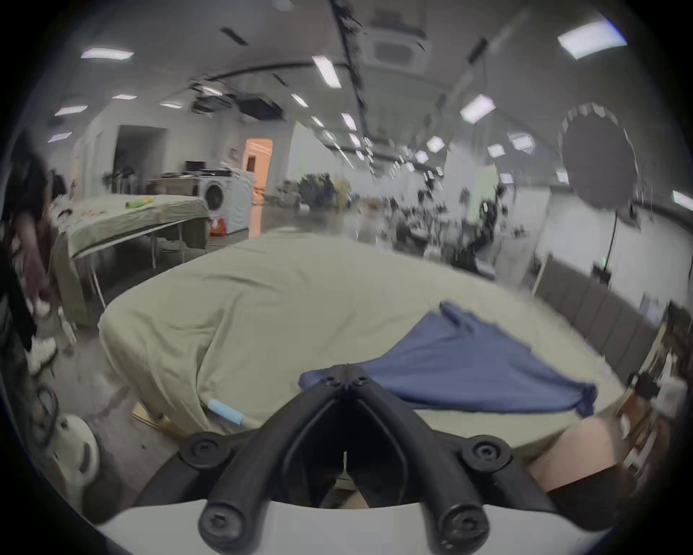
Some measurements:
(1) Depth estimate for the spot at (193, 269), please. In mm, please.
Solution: Approx. 501mm.
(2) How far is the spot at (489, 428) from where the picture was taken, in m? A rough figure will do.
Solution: Approx. 0.22m.
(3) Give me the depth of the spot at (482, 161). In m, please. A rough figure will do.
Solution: Approx. 4.90m.
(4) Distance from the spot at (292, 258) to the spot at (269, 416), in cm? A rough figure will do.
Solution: Approx. 62cm.
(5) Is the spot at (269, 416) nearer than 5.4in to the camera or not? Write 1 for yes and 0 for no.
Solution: 0
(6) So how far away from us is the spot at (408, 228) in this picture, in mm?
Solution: Approx. 4185mm.
